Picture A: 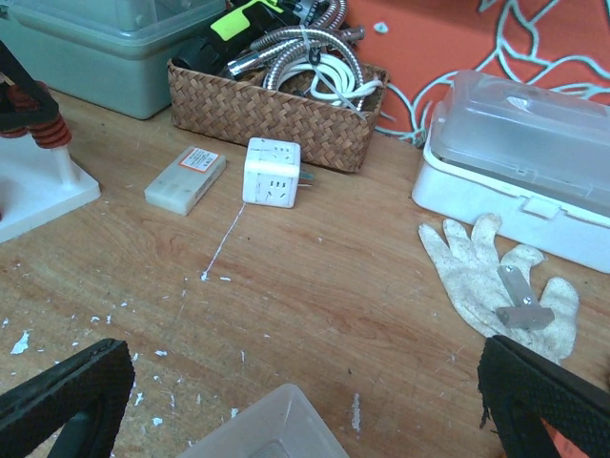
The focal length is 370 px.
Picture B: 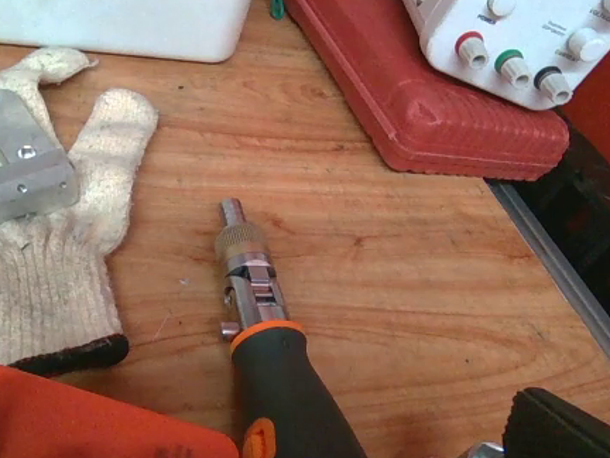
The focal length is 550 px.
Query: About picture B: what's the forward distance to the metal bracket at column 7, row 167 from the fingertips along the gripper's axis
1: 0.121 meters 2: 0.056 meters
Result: 1: 0.121 meters
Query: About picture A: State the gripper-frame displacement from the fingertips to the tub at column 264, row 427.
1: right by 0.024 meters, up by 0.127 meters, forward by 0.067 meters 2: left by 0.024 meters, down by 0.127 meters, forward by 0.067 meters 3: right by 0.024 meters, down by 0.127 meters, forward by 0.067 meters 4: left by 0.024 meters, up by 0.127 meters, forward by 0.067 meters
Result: 2: left by 0.024 meters, down by 0.127 meters, forward by 0.067 meters
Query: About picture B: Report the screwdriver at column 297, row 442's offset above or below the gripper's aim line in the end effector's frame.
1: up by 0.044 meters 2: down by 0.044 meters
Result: 2: down by 0.044 meters
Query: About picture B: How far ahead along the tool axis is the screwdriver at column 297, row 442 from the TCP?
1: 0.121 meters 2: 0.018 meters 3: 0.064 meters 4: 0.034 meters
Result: 4: 0.034 meters
